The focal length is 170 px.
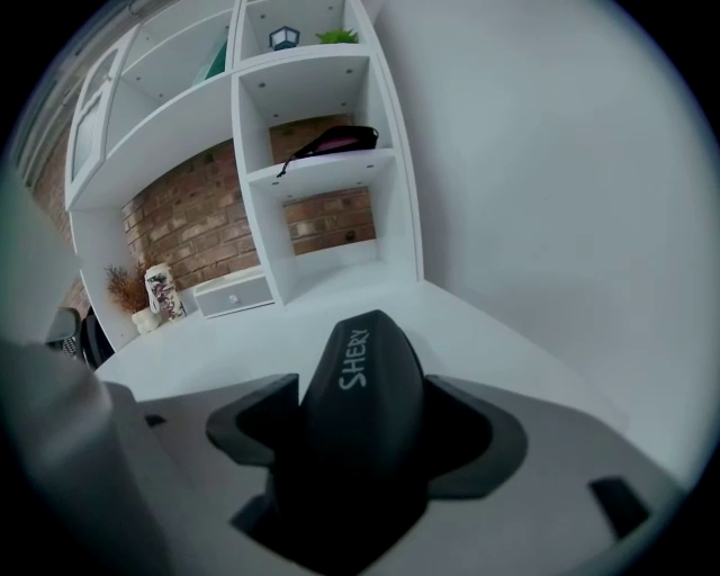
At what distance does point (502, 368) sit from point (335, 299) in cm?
26.4

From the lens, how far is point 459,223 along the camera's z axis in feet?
1.228

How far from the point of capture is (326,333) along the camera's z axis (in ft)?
0.748

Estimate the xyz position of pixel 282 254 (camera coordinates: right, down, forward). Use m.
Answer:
(-0.180, -0.079, 0.367)

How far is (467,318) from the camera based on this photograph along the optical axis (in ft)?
0.662

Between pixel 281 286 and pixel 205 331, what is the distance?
8.36 inches

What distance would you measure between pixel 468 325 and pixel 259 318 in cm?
35.6

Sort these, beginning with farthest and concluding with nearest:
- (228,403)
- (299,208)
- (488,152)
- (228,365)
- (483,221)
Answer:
(299,208) > (483,221) > (488,152) > (228,365) > (228,403)

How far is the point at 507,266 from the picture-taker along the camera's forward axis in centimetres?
27.7

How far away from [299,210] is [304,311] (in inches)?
15.65

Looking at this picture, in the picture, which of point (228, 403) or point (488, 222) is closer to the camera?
point (228, 403)

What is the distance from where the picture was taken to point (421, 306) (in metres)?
0.249

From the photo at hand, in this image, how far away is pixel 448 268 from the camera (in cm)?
47.1

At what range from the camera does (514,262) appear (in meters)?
0.259

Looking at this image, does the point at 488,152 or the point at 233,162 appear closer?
the point at 488,152

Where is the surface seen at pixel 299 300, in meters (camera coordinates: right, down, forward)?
(-0.119, 0.023, 0.317)

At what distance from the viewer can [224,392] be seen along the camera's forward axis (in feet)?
0.203

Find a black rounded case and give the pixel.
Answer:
(360,370)
